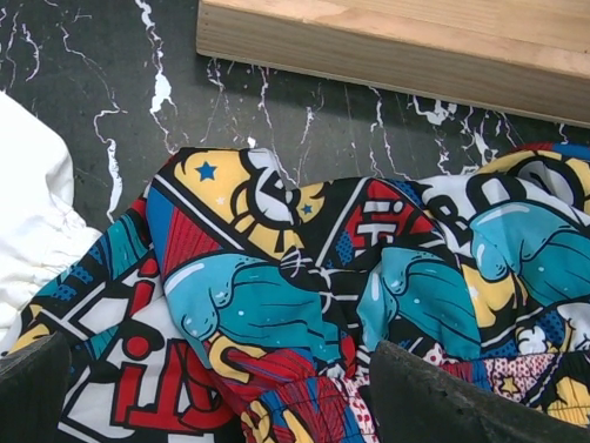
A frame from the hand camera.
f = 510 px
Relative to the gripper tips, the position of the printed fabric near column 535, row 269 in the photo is higher.
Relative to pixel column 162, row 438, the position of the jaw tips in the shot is higher.
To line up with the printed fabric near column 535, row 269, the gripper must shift right.
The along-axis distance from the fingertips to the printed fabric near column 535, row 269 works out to 115mm.
